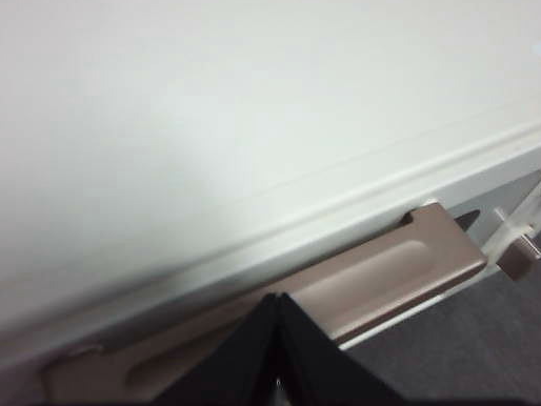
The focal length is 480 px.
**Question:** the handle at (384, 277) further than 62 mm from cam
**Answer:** Yes

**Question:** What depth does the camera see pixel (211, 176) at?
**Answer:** 13.8 cm

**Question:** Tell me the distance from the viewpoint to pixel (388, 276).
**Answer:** 13.9 cm

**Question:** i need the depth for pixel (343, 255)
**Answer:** 14.0 cm

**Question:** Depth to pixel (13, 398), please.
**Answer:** 12.2 cm

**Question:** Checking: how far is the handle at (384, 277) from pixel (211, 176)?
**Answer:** 5.8 cm

